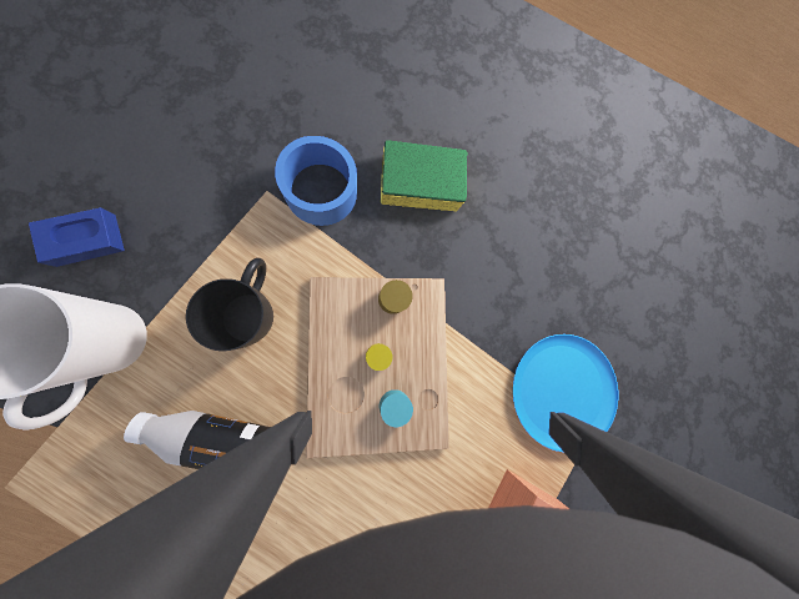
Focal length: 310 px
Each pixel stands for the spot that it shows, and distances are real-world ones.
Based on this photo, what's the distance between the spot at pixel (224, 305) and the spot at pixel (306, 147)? ~21 centimeters
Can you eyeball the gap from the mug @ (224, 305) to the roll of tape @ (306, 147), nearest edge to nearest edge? ~7 centimeters
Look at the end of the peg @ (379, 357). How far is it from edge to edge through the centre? ~3 centimeters
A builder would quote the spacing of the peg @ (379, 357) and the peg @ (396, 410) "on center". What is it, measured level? ~6 centimeters
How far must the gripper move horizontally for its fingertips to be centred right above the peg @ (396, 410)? ~6 centimeters
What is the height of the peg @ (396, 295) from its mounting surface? ~3 centimeters
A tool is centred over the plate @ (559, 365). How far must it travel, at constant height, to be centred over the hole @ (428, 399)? ~19 centimeters
